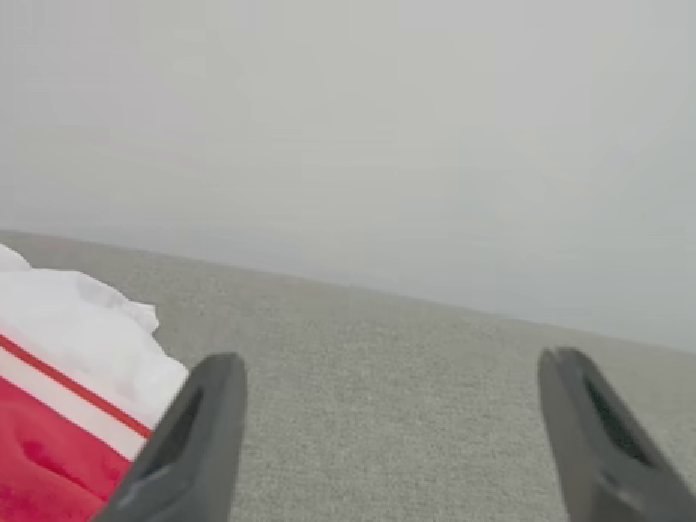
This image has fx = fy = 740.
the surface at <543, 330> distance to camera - 46 cm
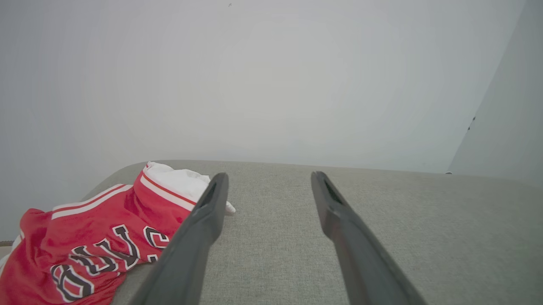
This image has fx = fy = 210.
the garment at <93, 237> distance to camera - 22 cm
